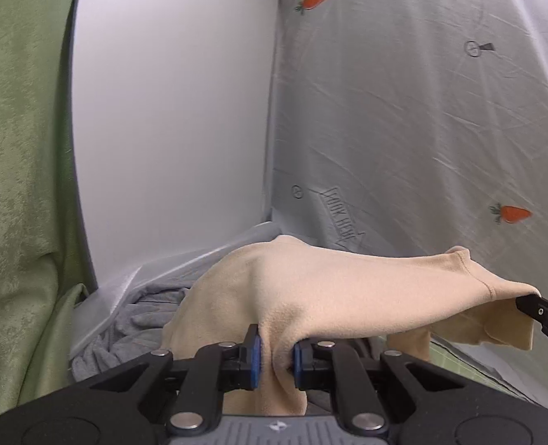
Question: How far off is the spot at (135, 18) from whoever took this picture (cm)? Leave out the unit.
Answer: 30.4

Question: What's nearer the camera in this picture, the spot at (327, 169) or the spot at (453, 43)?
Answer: spot at (453, 43)

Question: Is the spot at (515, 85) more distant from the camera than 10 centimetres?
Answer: Yes

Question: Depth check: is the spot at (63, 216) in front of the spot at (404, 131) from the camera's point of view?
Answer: Yes

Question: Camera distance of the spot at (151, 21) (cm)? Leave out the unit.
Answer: 32.5

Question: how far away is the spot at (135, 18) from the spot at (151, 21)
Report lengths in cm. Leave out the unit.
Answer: 2.7

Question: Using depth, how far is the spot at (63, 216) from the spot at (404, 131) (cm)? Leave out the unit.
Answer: 54.0

